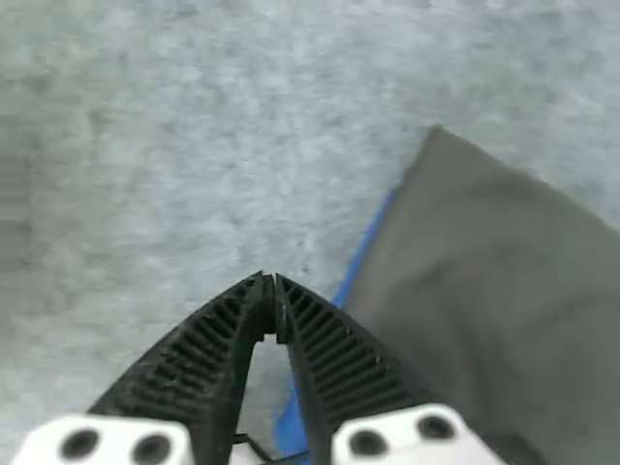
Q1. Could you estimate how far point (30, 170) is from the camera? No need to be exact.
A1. About 231 mm from the camera.

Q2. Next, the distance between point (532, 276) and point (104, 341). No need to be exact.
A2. That's roughly 224 mm.

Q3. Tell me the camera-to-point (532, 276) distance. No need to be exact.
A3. Depth: 206 mm.

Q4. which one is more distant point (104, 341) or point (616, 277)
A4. That's point (104, 341).

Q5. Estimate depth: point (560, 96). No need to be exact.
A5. Maybe 243 mm.

